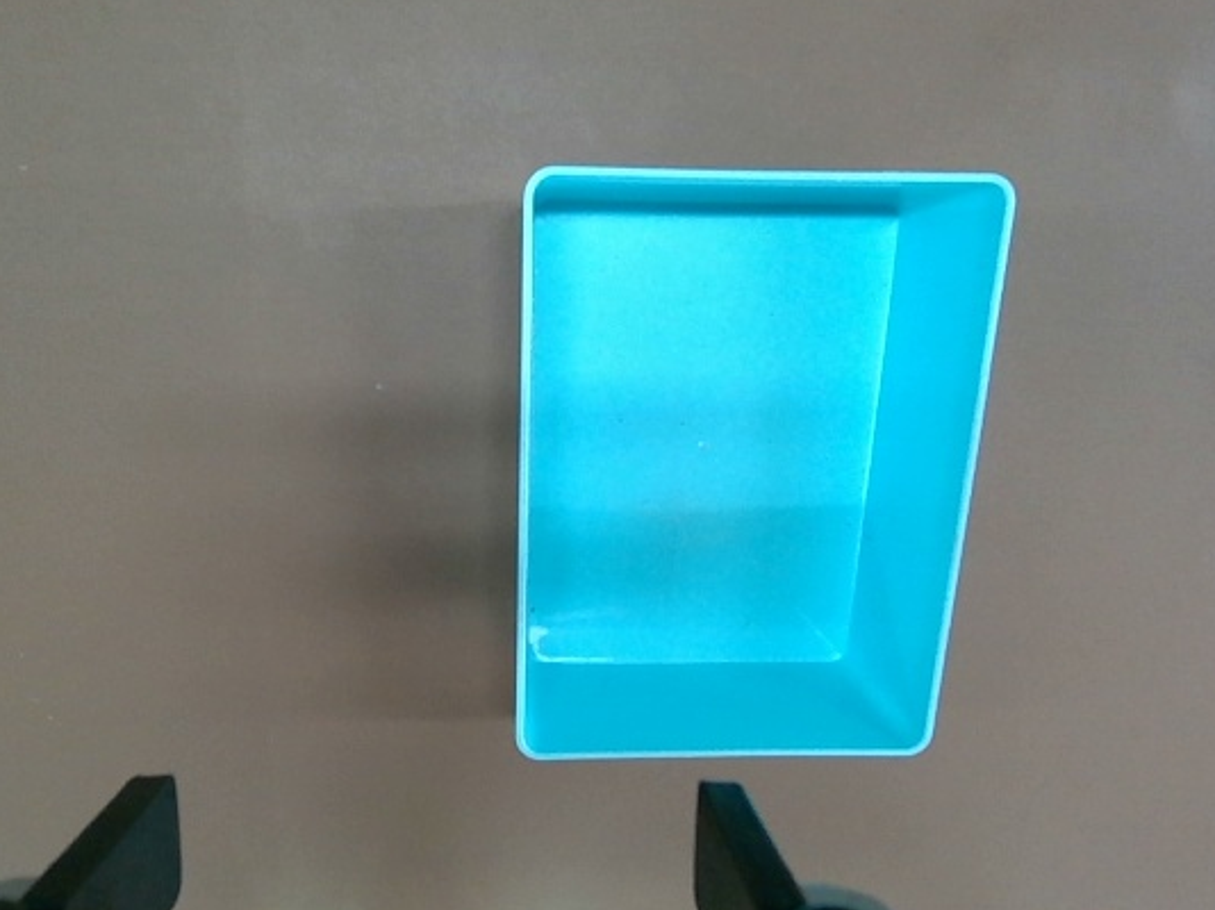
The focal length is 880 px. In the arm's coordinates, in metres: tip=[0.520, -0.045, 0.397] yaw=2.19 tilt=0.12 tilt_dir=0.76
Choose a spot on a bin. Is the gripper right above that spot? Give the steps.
Bin: at (936, 458)
Where the gripper would land: (468, 431)
Offset right in the image ≈ 0.260 m
Offset up in the image ≈ -0.005 m
Image right, in the arm's axes = (cos(yaw), sin(yaw)) = (cos(2.19), sin(2.19)) = (-0.580, 0.814)
Image up, in the arm's axes = (-sin(yaw), cos(yaw)) = (-0.814, -0.580)
Move = offset right × image right + offset up × image up = 0.260 × (-0.580, 0.814) + (-0.005) × (-0.814, -0.580) = (-0.147, 0.215) m
New position = tip + move = (0.520, -0.045) + (-0.147, 0.215) = (0.373, 0.170) m
Length of the move = √((-0.147)² + 0.215²) = 0.260 m
Lined up (within 0.02 m)? 0.260 ≥ 0.02, so no
